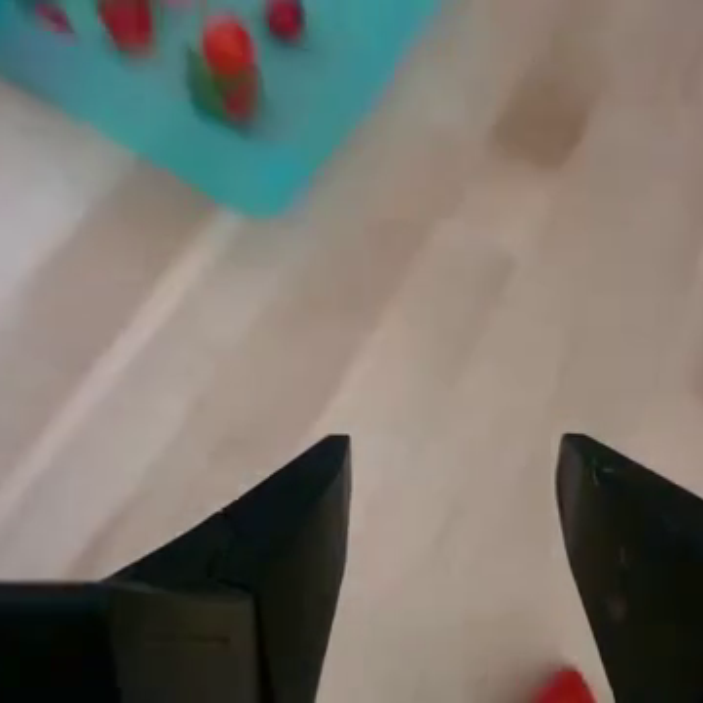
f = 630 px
Left or right: where is the red cherry at (227,40) relative to the jaws?
left
From where this photo was taken, how far away is the shallow teal plastic tray at (124,94)?
10.3 inches
Sideways move to line up with the shallow teal plastic tray at (124,94), please.
4.9 inches to the left
Is the gripper going to be short of the red cherry at (227,40) even after moving 10 inches in the direction it points? Yes or no?
no
